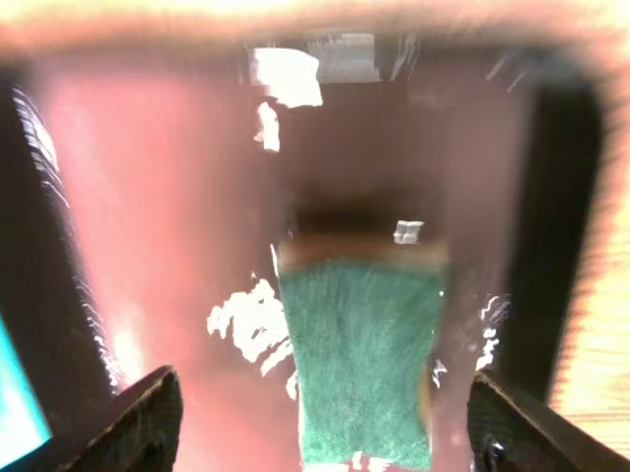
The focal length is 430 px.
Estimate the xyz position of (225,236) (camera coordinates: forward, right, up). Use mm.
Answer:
(169, -35, 0)

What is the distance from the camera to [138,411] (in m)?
0.075

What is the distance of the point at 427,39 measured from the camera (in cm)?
13.5

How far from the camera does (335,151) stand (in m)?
0.152

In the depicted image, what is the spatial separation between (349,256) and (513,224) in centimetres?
6.2

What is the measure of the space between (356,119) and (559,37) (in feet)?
0.224

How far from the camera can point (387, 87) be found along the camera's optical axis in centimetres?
14.2

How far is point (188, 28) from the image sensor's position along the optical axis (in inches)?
5.53

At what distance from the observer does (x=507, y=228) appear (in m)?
0.157

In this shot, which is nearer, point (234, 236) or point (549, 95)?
point (549, 95)

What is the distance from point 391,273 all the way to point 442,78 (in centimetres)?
6.8

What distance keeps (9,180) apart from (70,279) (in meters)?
0.047

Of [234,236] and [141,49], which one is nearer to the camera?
[141,49]

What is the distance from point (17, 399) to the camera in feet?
0.727

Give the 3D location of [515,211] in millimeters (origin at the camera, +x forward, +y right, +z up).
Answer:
(154, 74, 9)

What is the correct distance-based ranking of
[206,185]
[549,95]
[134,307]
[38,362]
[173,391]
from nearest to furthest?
[173,391], [549,95], [206,185], [134,307], [38,362]

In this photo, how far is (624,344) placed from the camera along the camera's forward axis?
17.4cm
